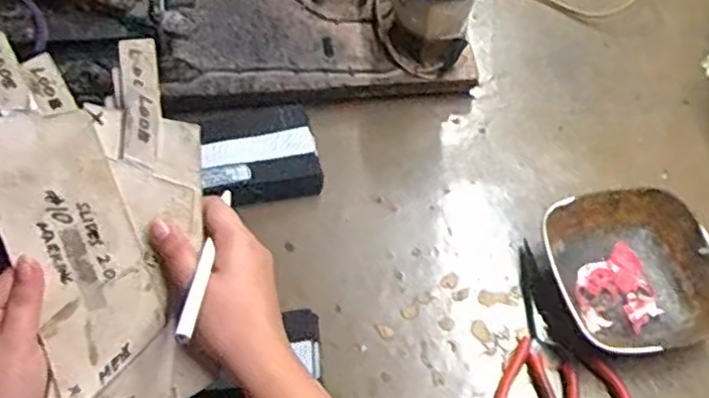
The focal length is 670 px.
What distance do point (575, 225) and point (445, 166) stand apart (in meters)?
0.122

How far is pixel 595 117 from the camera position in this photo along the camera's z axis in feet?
2.074

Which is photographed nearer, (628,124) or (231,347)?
(231,347)

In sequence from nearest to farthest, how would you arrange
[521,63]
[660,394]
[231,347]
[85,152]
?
[231,347], [85,152], [660,394], [521,63]

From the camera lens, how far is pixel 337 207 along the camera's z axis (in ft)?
1.860

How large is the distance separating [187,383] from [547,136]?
0.387 metres

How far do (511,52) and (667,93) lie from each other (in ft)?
0.512

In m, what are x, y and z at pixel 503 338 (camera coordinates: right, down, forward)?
(0.114, 0.107, 0.508)

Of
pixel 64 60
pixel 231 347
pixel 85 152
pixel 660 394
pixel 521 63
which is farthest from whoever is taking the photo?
pixel 521 63

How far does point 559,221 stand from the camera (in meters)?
0.535

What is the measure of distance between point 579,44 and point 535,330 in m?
0.322

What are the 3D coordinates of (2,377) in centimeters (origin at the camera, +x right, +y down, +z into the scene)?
(-20.9, 10.6, 39.7)

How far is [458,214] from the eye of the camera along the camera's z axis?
565 millimetres

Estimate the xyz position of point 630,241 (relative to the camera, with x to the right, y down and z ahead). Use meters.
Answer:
(0.227, 0.035, 0.547)

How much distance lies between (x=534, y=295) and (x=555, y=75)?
0.244m

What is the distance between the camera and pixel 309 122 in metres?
0.594

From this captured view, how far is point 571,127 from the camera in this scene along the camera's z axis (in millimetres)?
625

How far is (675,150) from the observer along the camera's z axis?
0.616m

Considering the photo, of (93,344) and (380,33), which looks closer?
(93,344)

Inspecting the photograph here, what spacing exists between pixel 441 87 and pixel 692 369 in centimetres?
31.3

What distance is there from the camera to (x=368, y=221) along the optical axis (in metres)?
0.561

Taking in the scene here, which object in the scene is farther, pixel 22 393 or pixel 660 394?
pixel 660 394

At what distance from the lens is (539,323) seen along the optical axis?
512 millimetres
